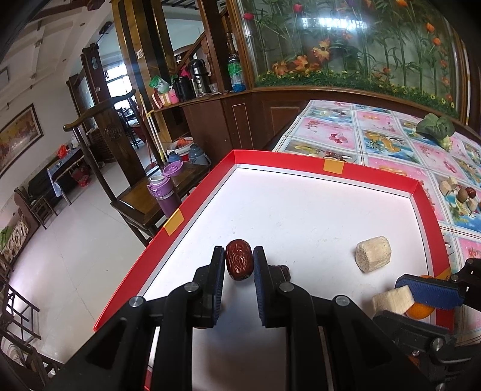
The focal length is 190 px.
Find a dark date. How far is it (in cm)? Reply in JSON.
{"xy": [239, 261], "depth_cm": 11.4}
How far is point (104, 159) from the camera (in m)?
3.164
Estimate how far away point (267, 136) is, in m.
1.464
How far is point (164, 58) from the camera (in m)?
1.434
